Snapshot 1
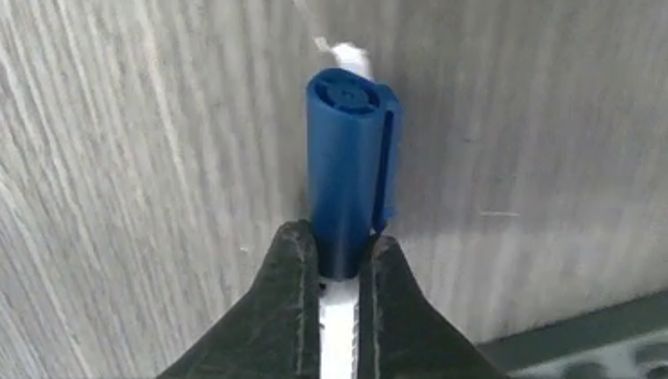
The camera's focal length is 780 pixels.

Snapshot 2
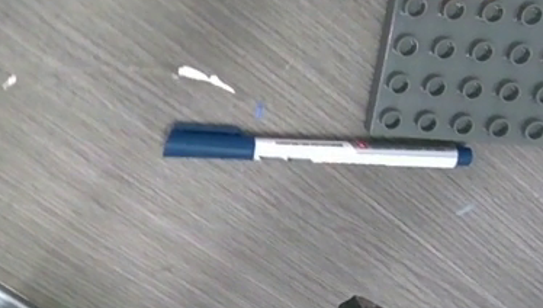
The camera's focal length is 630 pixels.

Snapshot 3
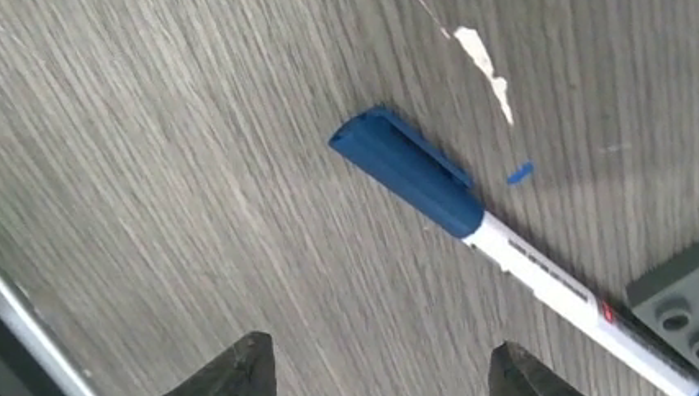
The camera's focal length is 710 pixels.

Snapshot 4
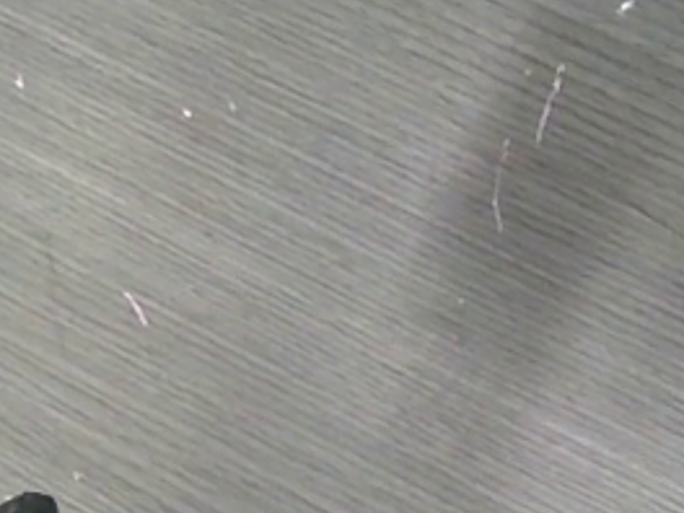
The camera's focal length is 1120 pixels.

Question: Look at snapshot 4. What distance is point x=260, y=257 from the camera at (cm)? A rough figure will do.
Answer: 27 cm.

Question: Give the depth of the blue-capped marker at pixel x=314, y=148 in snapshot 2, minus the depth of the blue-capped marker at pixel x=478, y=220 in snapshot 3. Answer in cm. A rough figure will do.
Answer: 12 cm.

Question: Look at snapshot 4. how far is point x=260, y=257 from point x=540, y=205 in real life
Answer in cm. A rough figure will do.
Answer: 7 cm.

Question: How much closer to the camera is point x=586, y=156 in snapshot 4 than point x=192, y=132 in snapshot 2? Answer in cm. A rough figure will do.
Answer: 4 cm.

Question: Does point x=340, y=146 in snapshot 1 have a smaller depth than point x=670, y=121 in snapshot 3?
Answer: Yes.

